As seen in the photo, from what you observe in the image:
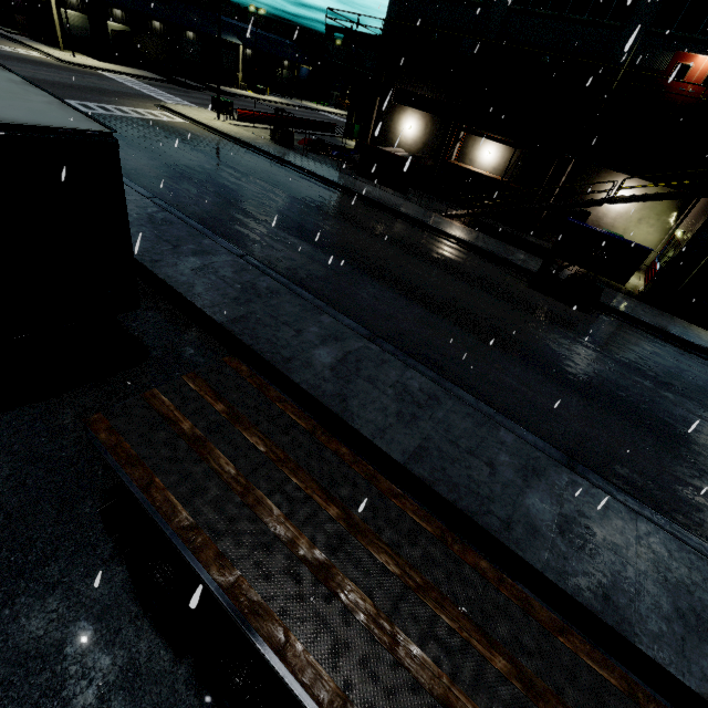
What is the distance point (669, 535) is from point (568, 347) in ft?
21.9

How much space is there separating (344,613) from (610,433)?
837 cm

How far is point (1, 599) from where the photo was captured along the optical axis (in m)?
3.93

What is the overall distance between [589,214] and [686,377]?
15.8m

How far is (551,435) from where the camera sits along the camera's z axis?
26.4 feet

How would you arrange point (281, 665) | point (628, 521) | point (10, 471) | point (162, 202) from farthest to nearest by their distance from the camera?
point (162, 202), point (628, 521), point (10, 471), point (281, 665)

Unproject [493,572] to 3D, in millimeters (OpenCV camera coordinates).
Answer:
(1505, 2349, 3807)

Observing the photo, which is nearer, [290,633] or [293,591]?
[290,633]

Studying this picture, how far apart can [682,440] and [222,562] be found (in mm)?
11294

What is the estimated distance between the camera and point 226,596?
10.1 ft

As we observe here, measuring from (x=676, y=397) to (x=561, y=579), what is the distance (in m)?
9.14

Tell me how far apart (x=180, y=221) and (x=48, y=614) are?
1088 centimetres

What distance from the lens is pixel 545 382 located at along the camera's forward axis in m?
9.77

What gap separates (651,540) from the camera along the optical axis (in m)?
6.08

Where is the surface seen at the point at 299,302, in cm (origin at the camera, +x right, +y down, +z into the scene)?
(-146, -137, 946)

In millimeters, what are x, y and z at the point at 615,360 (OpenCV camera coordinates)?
(8799, 205, 11906)

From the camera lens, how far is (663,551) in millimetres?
5961

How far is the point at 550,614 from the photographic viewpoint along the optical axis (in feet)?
11.8

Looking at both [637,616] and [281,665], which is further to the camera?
[637,616]

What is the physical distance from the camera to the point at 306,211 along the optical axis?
16.5 m

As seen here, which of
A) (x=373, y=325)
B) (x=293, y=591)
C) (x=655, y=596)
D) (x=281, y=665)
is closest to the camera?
(x=281, y=665)

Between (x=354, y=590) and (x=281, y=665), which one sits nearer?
(x=281, y=665)

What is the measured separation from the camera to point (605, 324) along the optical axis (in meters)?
14.2
